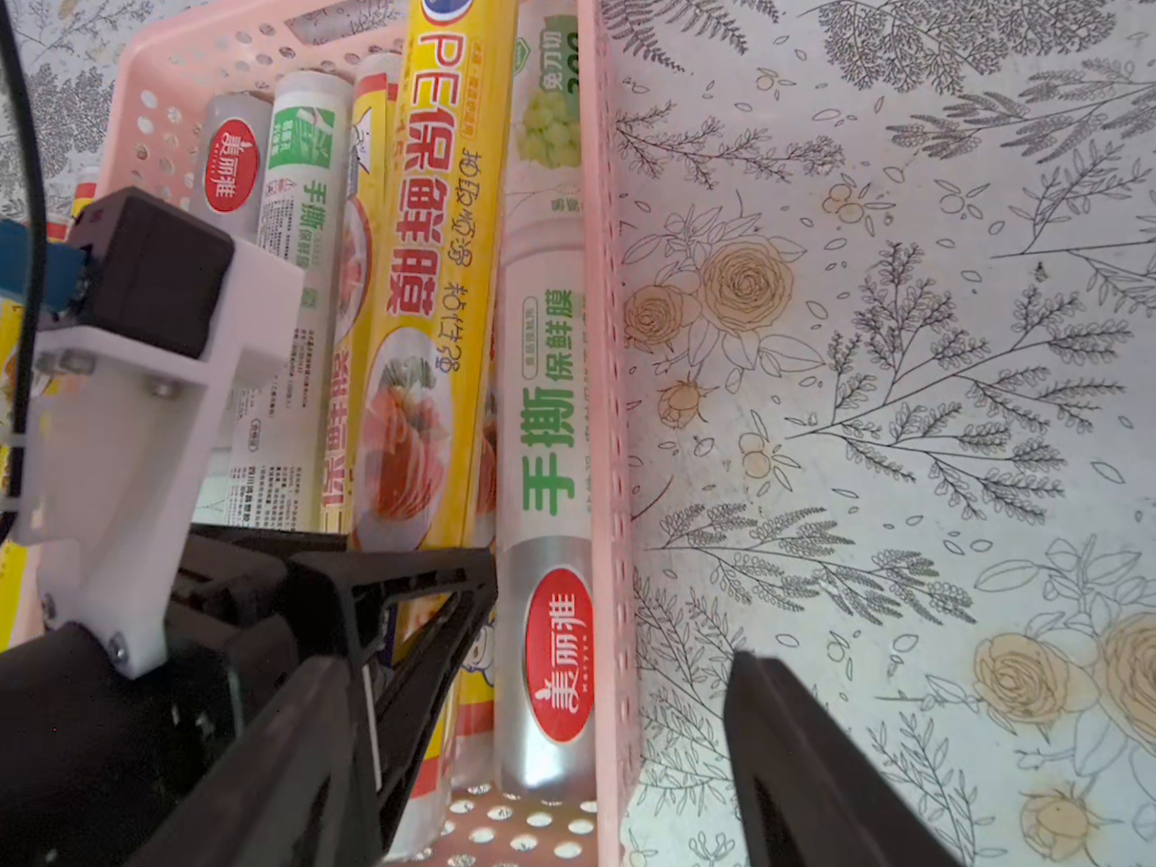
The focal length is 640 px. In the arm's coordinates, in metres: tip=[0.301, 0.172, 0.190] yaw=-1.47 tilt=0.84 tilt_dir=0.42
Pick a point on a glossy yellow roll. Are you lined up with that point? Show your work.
Glossy yellow roll: pixel (461, 173)
Spot straight below the gripper: (682, 620)
Gap right in the image ≈ -0.054 m
Gap up in the image ≈ 0.138 m
Image right, in the arm's axes = (cos(yaw), sin(yaw)) = (cos(-1.47), sin(-1.47)) = (0.101, -0.995)
Image up, in the arm's axes = (-sin(yaw), cos(yaw)) = (0.995, 0.101)
Move = gap right × image right + gap up × image up = -0.054 × (0.101, -0.995) + 0.138 × (0.995, 0.101) = (0.132, 0.068) m
New position = tip + move = (0.301, 0.172) + (0.132, 0.068) = (0.433, 0.240) m
Length of the move = √(0.132² + 0.068²) = 0.148 m
Lined up (within 0.02 m)? 0.148 ≥ 0.02, so no
